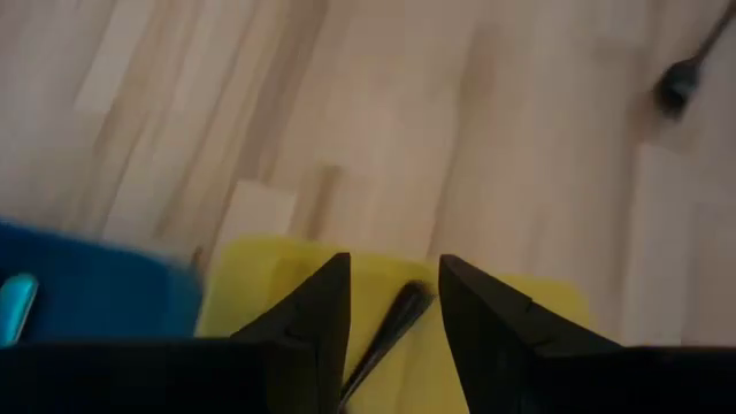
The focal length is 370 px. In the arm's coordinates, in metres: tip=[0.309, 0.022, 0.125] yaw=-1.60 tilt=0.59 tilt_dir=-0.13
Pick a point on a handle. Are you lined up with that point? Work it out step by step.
Handle: at (415, 298)
Where the gripper would land: (372, 290)
Offset right in the image ≈ 0.028 m
Offset up in the image ≈ -0.005 m
Image right, in the arm's axes = (cos(yaw), sin(yaw)) = (cos(-1.60), sin(-1.60)) = (-0.029, -1.000)
Image up, in the arm's axes = (-sin(yaw), cos(yaw)) = (1.000, -0.029)
Move = offset right * image right + offset up * image up = 0.028 * (-0.029, -1.000) + (-0.005) * (1.000, -0.029) = (-0.006, -0.028) m
Target = tip + move = (0.309, 0.022) + (-0.006, -0.028) = (0.303, -0.006) m
Distance to move = sqrt((-0.006)^2 + (-0.028)^2) = 0.029 m
Lined up (within 0.02 m)? 0.029 >= 0.02, so no
